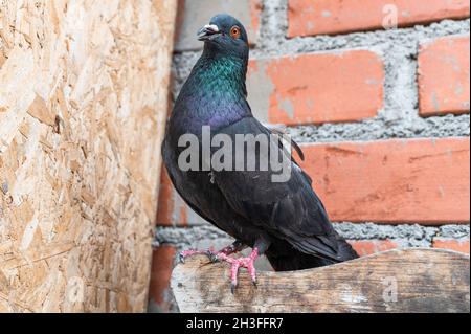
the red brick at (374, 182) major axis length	10.9 in
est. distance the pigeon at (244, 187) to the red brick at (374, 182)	6.4 in
